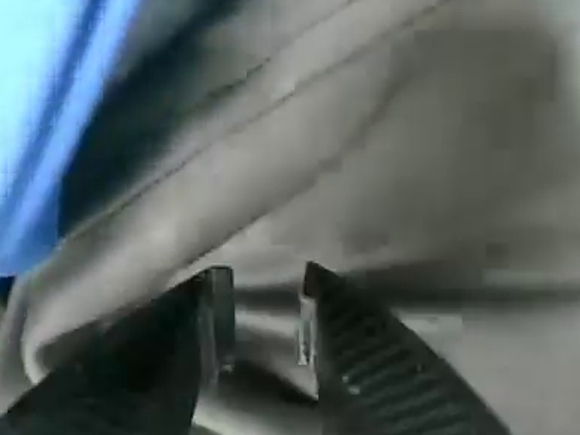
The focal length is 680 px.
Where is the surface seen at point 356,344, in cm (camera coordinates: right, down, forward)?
(1.0, 2.0, 10.8)

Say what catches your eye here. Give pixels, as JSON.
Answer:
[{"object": "olive shirt", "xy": [390, 145]}]

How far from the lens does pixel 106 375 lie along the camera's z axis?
10.0 cm

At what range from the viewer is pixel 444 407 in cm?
9.4

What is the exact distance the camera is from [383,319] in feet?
0.379

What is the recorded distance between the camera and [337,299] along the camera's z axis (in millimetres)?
122

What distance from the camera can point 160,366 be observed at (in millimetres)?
103

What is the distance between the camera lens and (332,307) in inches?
4.69

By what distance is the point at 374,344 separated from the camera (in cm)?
10.8

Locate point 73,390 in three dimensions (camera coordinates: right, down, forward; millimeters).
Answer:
(-30, 24, 96)

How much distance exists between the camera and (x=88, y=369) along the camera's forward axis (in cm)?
10.1
